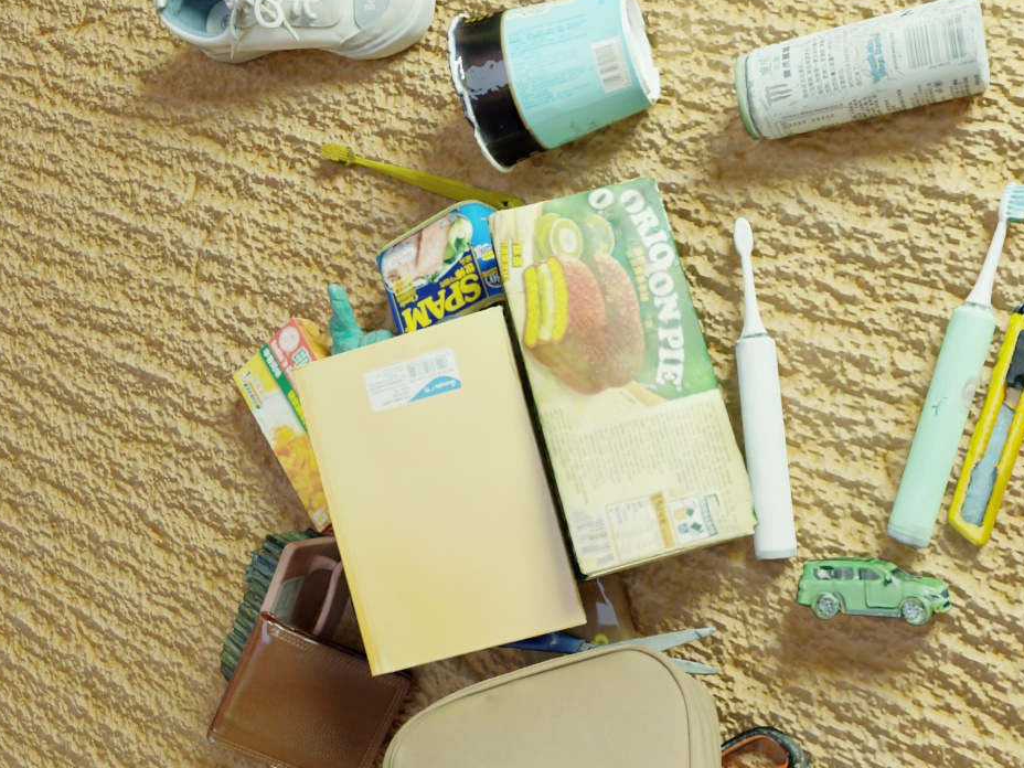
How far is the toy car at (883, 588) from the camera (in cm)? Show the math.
Edges: (797, 585), (950, 595)
Actual size ≈ 9.2 cm
Size in the image = √((950 − 797)² + (595 − 585)²) = 153 px
Focal length ≈ 1010 px
Distance = focal length × actual size ÷ size in the image = 1010 × 9.2 ÷ 153 = 60.7 cm
